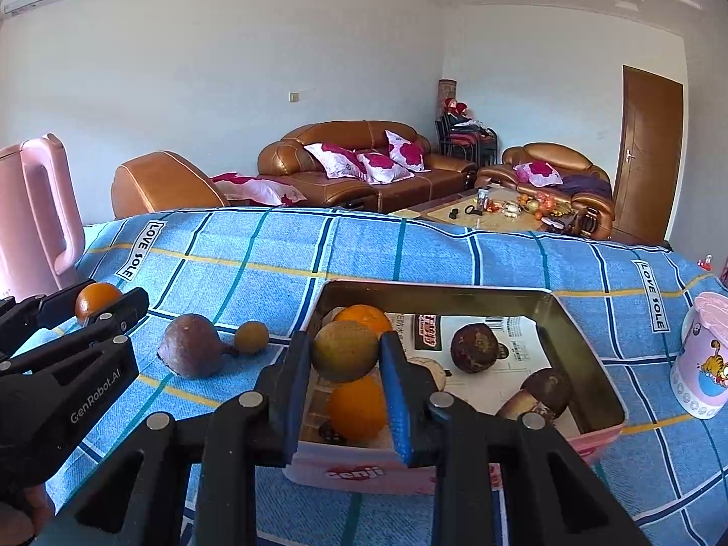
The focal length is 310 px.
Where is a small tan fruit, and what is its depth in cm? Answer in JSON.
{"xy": [251, 336], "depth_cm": 22.9}
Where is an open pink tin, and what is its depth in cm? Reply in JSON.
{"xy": [591, 361], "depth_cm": 14.9}
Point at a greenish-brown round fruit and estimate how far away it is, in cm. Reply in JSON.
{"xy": [345, 350], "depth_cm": 11.2}
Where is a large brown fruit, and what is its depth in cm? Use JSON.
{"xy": [192, 345], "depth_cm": 19.0}
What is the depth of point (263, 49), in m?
2.089
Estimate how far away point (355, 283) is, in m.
0.248
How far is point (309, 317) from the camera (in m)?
0.204
